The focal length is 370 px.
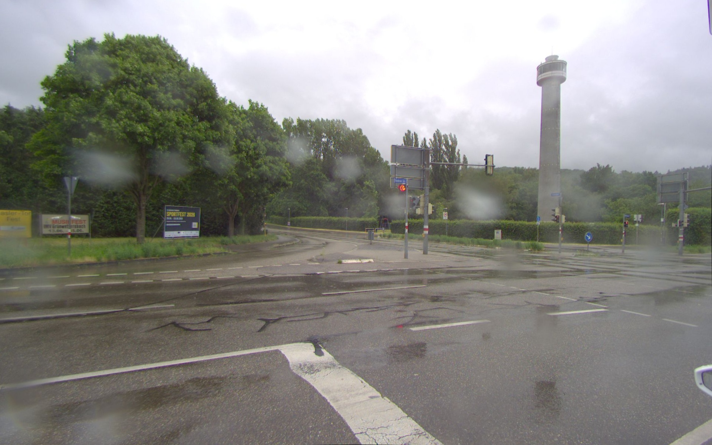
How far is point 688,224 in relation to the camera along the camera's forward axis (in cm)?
3871

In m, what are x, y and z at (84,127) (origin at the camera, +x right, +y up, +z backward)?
(-13.48, 4.63, -17.95)

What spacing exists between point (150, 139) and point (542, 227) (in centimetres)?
4646

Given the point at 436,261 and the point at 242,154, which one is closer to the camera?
the point at 436,261

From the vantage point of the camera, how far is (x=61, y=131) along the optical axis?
61.4 ft

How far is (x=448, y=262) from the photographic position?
1556cm

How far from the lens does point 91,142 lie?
16962mm

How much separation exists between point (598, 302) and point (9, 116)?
4981cm

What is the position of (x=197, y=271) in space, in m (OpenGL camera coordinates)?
(-5.02, -1.38, -11.35)

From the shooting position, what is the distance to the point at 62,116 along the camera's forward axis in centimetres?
1724

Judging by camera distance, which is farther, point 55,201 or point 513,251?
point 55,201

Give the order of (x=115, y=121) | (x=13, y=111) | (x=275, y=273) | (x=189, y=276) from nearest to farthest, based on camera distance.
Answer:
(x=189, y=276) < (x=275, y=273) < (x=115, y=121) < (x=13, y=111)

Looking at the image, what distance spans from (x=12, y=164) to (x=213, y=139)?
87.1 ft

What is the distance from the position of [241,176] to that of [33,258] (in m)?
16.8

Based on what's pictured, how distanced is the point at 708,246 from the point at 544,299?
38.0m

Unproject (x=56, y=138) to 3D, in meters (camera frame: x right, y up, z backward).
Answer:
(-17.27, 4.73, -20.86)

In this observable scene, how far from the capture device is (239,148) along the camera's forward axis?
34.2 meters

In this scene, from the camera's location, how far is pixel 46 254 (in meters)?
12.6

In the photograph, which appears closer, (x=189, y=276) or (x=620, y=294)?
(x=620, y=294)

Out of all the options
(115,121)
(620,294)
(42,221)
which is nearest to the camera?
(620,294)

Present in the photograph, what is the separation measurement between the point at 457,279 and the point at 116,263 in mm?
12728

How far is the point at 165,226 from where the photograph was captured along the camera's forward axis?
25177 mm

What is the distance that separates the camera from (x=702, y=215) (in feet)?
125
